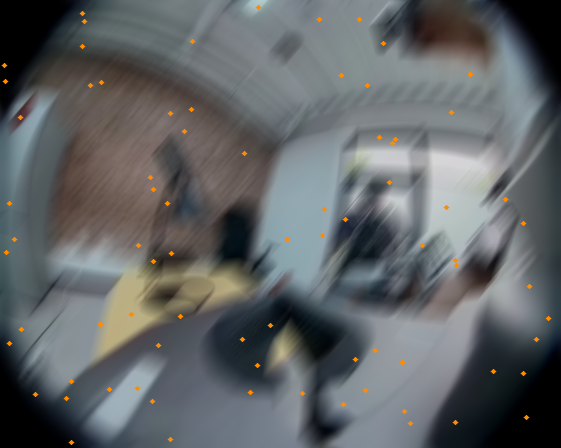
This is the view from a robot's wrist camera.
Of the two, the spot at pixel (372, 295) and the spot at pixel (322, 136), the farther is the spot at pixel (322, 136).
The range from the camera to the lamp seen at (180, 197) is 0.336 m.
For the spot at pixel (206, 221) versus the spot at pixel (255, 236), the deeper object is the spot at pixel (255, 236).
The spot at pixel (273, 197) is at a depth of 2.100 m.
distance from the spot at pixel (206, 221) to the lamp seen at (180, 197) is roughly 0.110 m
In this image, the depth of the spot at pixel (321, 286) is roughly 1.354 m.
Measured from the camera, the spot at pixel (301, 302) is 0.085 m away.
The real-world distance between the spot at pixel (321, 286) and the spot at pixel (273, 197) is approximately 1.468 m.
